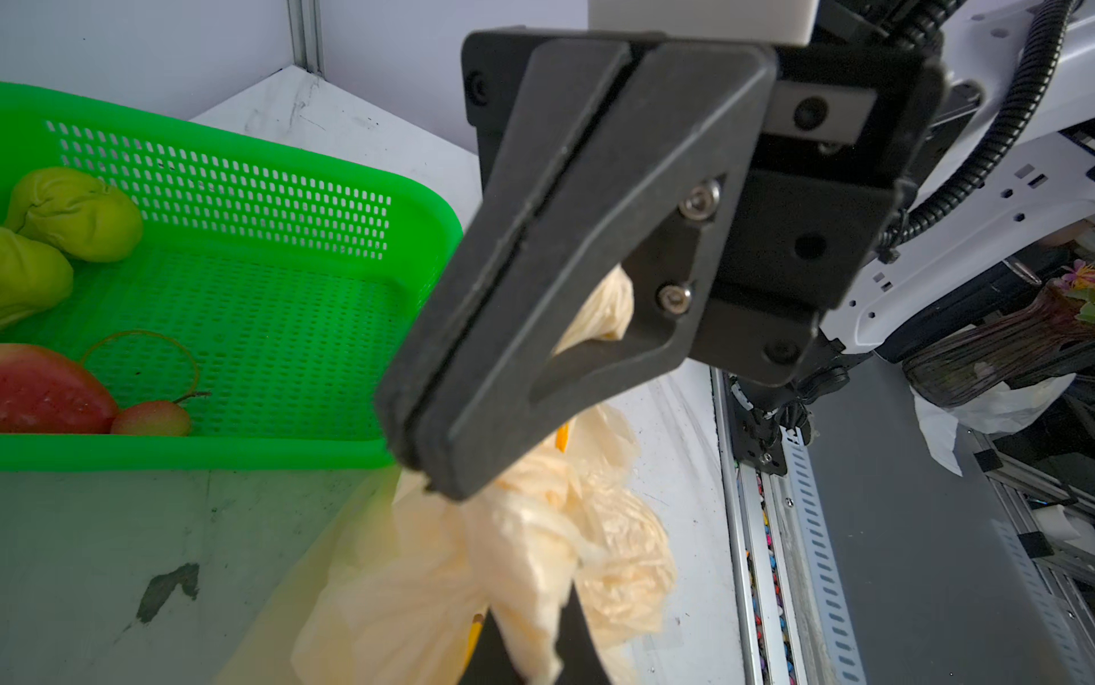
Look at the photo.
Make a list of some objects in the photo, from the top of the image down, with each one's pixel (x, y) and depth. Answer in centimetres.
1. green plastic basket: [292, 278]; 38.0 cm
2. red fruit: [159, 418]; 25.4 cm

